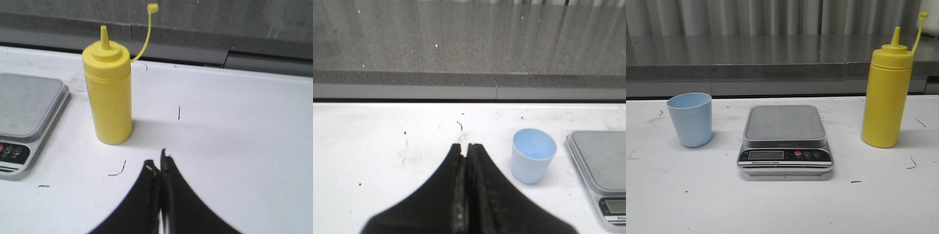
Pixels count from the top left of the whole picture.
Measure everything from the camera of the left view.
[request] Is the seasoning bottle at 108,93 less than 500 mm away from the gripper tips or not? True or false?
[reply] True.
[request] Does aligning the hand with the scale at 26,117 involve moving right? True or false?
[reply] False.
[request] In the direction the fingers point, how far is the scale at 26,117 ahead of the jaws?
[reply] About 264 mm.
